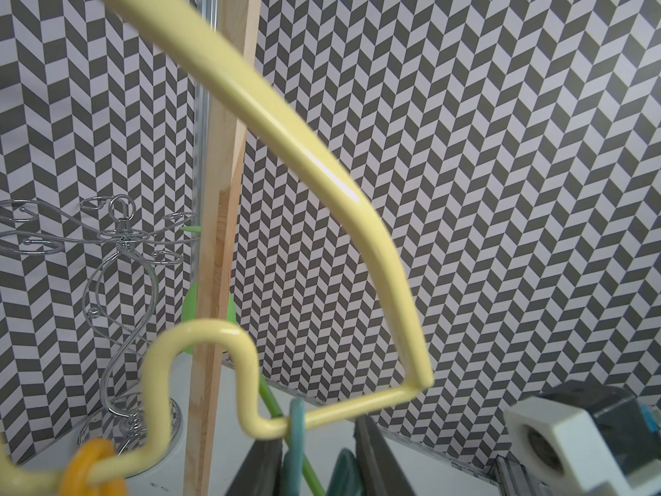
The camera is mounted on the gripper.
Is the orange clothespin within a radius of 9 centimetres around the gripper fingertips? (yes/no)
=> yes
